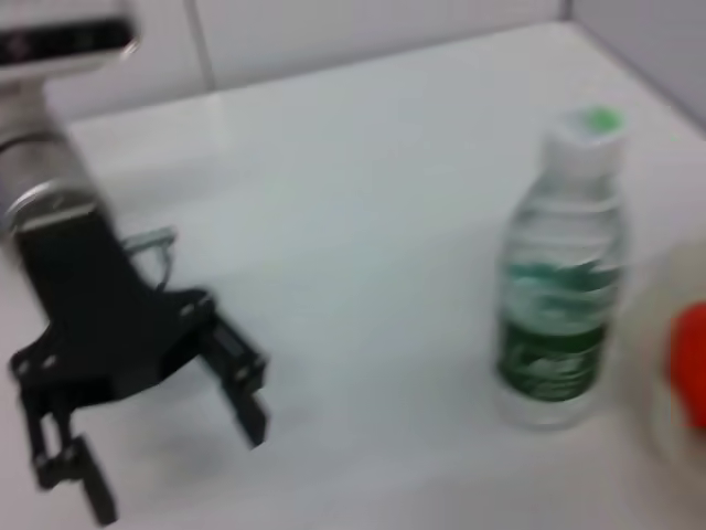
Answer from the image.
What depth does the camera see the bottle at pixel (557, 277) at? (in inches)
12.0 inches
Estimate the depth separation of the point at (488, 262) relative to the point at (352, 403). (in inches)
3.1 inches
Is the point at (447, 78) more in the foreground than the point at (136, 401)? (yes/no)
No
Of the two, the point at (648, 122) and the point at (267, 80), which one is farther back?
The point at (267, 80)
From the point at (136, 401), how far is the bottle at pixel (557, 277)? (in inches)
10.6 inches
Please report the distance between the lens and the point at (671, 97). (in inches)
24.0 inches
